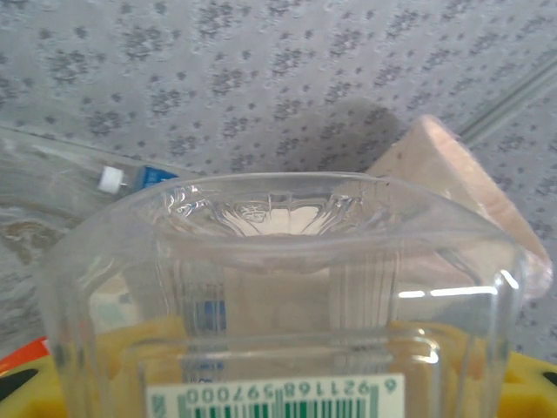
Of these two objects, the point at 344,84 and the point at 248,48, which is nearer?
the point at 248,48

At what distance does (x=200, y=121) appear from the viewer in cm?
50.7

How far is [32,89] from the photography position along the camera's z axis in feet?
1.27

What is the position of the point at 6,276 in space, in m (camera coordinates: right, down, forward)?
(-0.256, 0.062, 0.313)

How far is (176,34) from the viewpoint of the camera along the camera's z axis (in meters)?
0.39

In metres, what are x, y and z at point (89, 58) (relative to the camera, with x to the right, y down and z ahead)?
(-0.218, -0.170, 0.381)

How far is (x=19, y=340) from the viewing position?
29.2cm

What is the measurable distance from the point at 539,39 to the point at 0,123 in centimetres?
84.2

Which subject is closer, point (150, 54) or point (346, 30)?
point (150, 54)

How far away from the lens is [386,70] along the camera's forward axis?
1.790 feet

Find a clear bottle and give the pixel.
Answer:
(278, 287)

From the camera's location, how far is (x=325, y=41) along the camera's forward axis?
464 millimetres

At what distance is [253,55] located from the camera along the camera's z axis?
17.57 inches

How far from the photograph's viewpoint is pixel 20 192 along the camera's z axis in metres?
0.36

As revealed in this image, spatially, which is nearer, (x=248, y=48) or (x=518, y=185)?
(x=248, y=48)

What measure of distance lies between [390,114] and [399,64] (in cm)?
11.2

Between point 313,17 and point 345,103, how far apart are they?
0.566ft

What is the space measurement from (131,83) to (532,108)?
0.74 m
